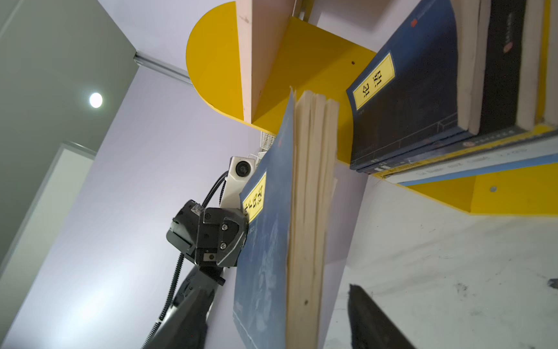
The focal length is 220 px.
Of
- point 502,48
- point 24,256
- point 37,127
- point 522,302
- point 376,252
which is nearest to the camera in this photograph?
point 502,48

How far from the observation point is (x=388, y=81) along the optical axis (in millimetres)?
268

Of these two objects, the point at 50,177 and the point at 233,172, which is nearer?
the point at 233,172

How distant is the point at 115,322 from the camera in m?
0.682

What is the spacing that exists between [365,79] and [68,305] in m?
1.006

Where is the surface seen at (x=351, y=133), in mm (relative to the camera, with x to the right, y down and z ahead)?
(119, -62, 356)

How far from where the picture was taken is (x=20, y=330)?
652 millimetres

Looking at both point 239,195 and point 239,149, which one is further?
point 239,149

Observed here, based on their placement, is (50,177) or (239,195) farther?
(50,177)

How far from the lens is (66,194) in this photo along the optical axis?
0.879 meters

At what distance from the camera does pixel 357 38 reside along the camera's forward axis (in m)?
0.420

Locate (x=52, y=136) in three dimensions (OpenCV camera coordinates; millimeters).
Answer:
(-1662, -260, 1559)

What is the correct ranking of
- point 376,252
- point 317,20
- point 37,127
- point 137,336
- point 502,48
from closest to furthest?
point 502,48 → point 317,20 → point 376,252 → point 137,336 → point 37,127

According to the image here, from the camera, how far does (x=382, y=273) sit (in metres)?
0.540

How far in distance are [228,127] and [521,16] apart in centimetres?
73.4

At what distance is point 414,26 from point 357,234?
0.609m

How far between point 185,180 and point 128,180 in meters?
0.190

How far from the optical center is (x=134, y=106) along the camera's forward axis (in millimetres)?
768

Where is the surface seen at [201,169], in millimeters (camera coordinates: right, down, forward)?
(-277, -18, 768)

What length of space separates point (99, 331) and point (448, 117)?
99.7cm

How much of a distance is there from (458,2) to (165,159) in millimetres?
802

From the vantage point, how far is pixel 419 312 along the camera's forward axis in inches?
15.92

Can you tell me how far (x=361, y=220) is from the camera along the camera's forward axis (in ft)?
2.404
